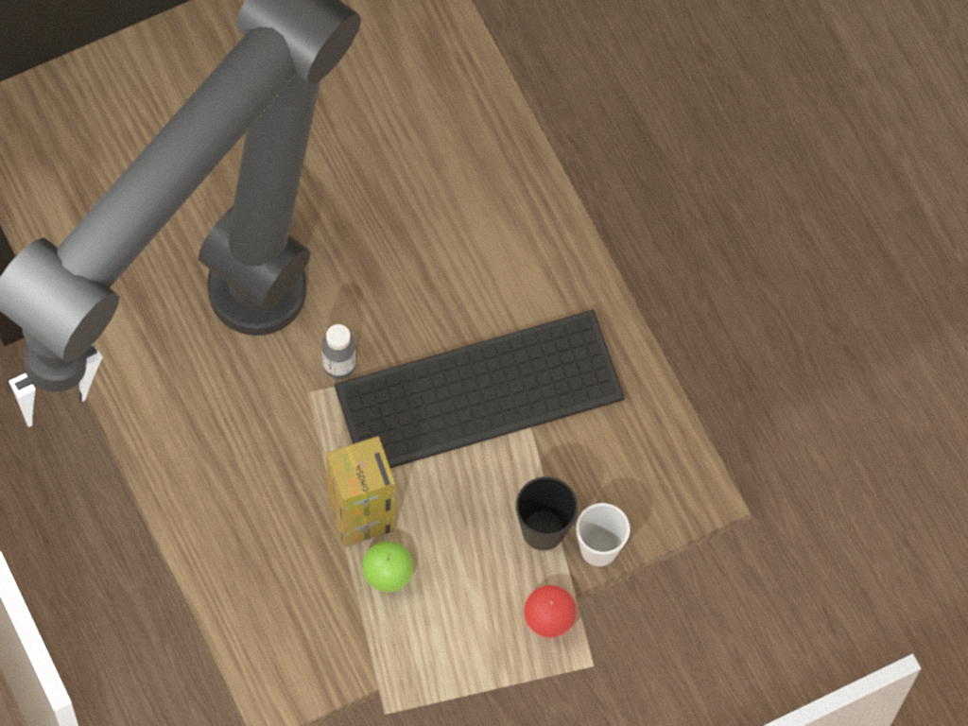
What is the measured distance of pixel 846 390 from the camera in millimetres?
5710

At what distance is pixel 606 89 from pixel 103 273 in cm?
192.8

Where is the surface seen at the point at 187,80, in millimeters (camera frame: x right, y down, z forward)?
(-401, -382, 4859)

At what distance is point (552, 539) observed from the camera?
457.0 centimetres

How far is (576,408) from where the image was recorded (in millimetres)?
4696

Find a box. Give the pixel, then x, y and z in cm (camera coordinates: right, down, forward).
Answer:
(361, 491), at (-15.2, 15.9, 445.6)

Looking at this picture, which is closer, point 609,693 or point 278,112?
point 278,112

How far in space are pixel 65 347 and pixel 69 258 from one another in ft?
0.34

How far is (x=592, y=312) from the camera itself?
4.74m

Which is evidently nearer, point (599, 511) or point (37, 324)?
point (37, 324)

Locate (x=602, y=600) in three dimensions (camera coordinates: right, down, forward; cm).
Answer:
(18.4, 36.9, 557.9)

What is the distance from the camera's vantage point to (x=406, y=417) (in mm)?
4682

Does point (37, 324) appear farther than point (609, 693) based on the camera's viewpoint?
No

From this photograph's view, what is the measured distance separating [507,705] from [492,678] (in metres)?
0.94

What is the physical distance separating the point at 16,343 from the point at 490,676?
4.628 feet

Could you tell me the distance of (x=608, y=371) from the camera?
471.2cm

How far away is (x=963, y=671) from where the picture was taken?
5.56 meters

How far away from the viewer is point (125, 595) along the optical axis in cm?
556.1
